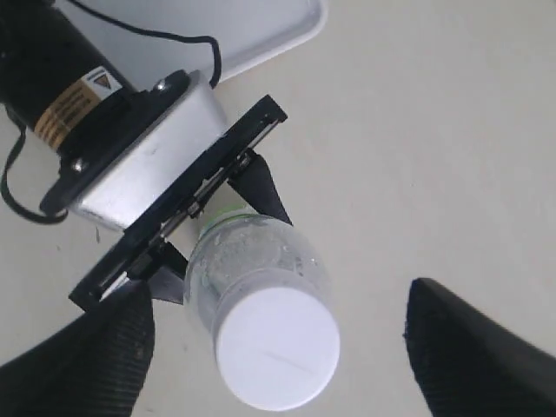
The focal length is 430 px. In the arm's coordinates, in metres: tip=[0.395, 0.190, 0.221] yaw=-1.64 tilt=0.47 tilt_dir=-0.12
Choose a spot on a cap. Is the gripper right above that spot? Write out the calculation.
Cap: at (276, 336)
Going straight down, the gripper lands at: (279, 303)
Gap right in the image ~ 0.000 m
Gap up in the image ~ -0.010 m
Image right, in the arm's axes = (cos(yaw), sin(yaw)) = (cos(-1.64), sin(-1.64)) = (-0.069, -0.998)
Image up, in the arm's axes = (-sin(yaw), cos(yaw)) = (0.998, -0.069)
Move = gap right * image right + gap up * image up = 0.000 * (-0.069, -0.998) + (-0.010) * (0.998, -0.069) = (-0.010, 0.001) m
Target = tip + move = (0.395, 0.190) + (-0.010, 0.001) = (0.385, 0.191) m
Length of the move = sqrt((-0.010)**2 + 0.001**2) = 0.010 m
Lined up (within 0.02 m)? 0.010 < 0.02, so yes
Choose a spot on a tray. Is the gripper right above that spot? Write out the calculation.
Tray: at (254, 30)
Going straight down, the gripper lands at: (279, 303)
Gap right in the image ~ -0.014 m
Gap up in the image ~ 0.208 m
Image right, in the arm's axes = (cos(yaw), sin(yaw)) = (cos(-1.64), sin(-1.64)) = (-0.069, -0.998)
Image up, in the arm's axes = (-sin(yaw), cos(yaw)) = (0.998, -0.069)
Move = gap right * image right + gap up * image up = -0.014 * (-0.069, -0.998) + 0.208 * (0.998, -0.069) = (0.209, 0.000) m
Target = tip + move = (0.395, 0.190) + (0.209, 0.000) = (0.604, 0.190) m
Length of the move = sqrt(0.209**2 + 0.000**2) = 0.209 m
Lined up (within 0.02 m)? 0.209 >= 0.02, so no
